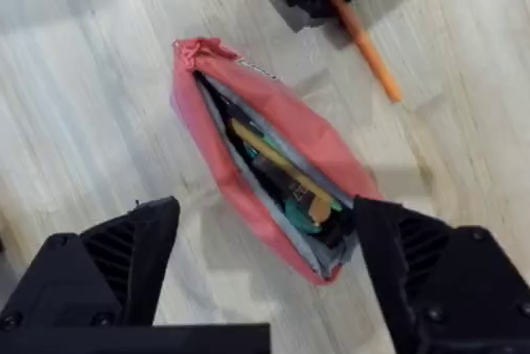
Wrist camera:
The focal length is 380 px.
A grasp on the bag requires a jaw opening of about 0.093m.
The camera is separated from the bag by 0.329m.
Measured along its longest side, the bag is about 0.216m.
